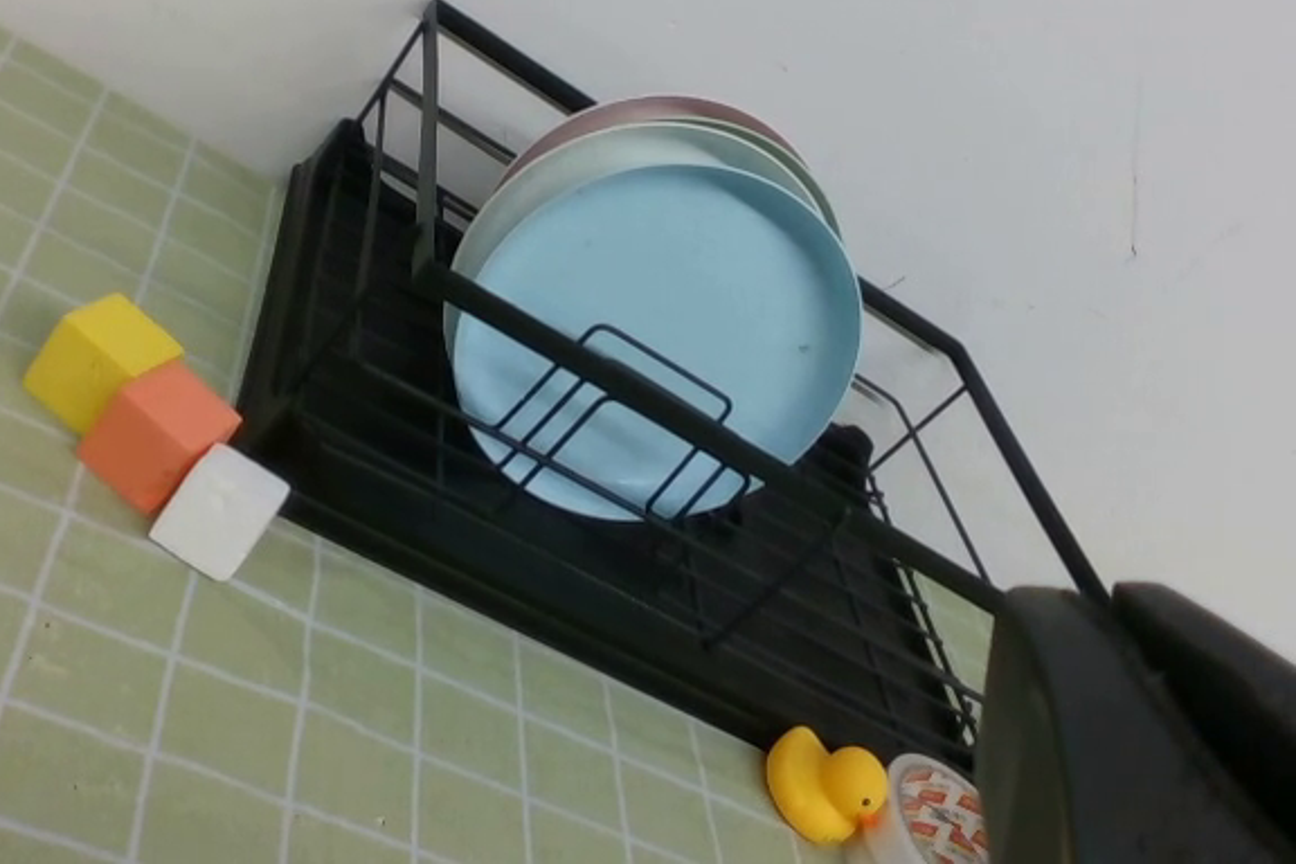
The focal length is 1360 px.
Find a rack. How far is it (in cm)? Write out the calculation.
Position in the image: (804, 622)
Edges: (286, 205), (941, 638)
Size in the image = √((941 - 286)² + (638 - 205)²) = 785 px
Actual size ≈ 45.2 cm
Depth = focal length · actual size / size in the image = 1360 · 45.2 / 785 = 78.3 cm
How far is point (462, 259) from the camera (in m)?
0.625
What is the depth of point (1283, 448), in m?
0.932
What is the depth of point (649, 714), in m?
0.613
